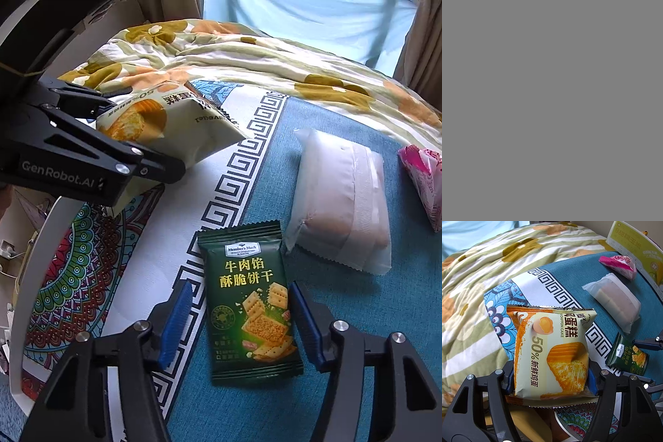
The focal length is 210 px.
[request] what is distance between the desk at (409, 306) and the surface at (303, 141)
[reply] About 15.4 cm.
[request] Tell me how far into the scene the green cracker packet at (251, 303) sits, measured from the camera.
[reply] About 11.0 cm.
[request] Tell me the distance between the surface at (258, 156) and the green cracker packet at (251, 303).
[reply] About 10.9 cm.
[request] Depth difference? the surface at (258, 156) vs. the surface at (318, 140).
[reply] About 3.0 cm.
